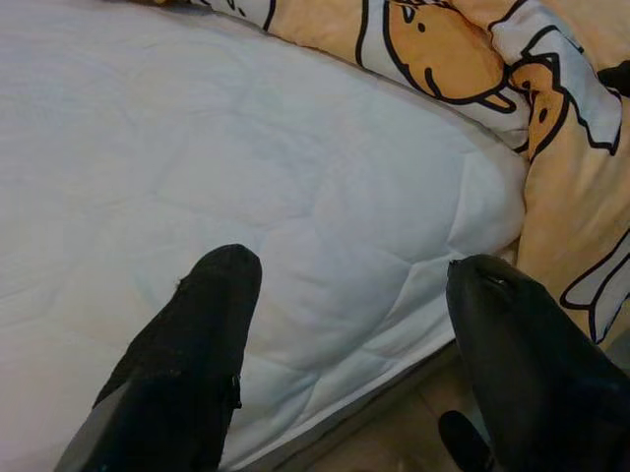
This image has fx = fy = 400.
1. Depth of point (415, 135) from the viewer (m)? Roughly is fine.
0.35
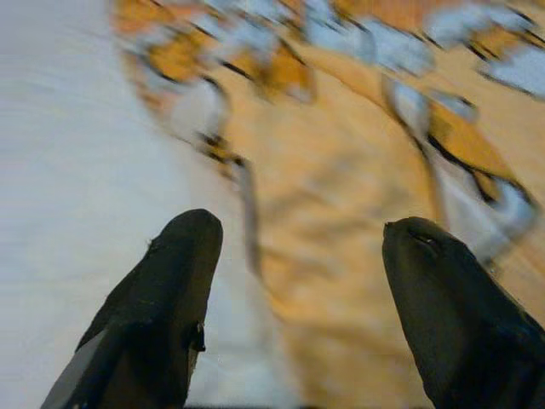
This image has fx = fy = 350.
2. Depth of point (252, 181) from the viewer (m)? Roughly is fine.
0.26
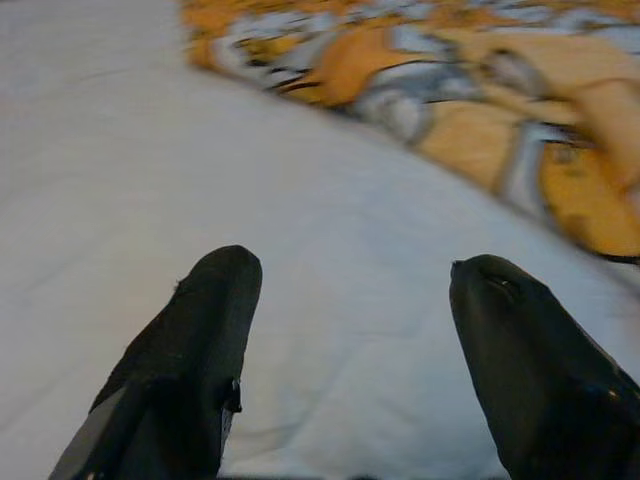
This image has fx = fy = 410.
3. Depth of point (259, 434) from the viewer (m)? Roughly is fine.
0.27
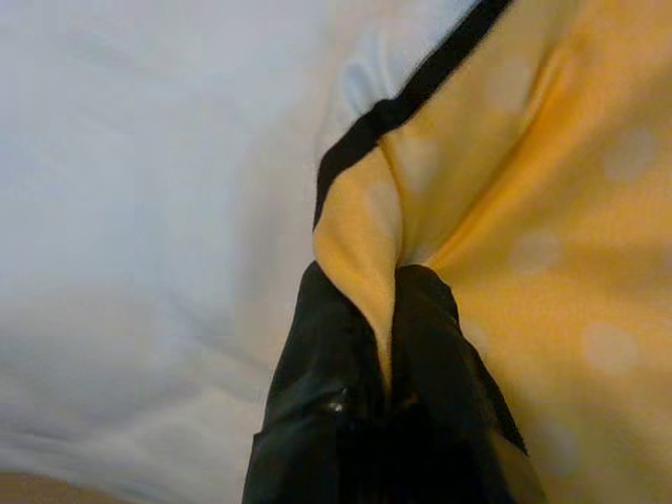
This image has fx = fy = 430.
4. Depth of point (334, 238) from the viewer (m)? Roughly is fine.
0.07
